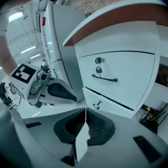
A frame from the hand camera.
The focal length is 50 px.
does the camera sit more than 0.2 m from the spot at pixel x=53, y=95
No.

Can you measure the spot at pixel x=113, y=58 to the key near x=98, y=60? Tell me briefly.
About 0.052 m.

What distance separates the spot at pixel x=113, y=58 from the camera? Answer in a sentence.
That's 0.130 m.

How far does the camera sit from the key near x=98, y=60? Tell me briefly.
Looks like 0.162 m.

what is distance of the spot at pixel x=72, y=85 to the camera
Tell me briefly.
About 0.613 m.

Straight-line distance, the spot at pixel x=92, y=69 to the spot at pixel x=70, y=64? Answer in a sentence.
It comes to 0.386 m.

How far into the scene is the spot at pixel x=70, y=64, counting from the camera? Tell me briefly.
Somewhere near 0.527 m.

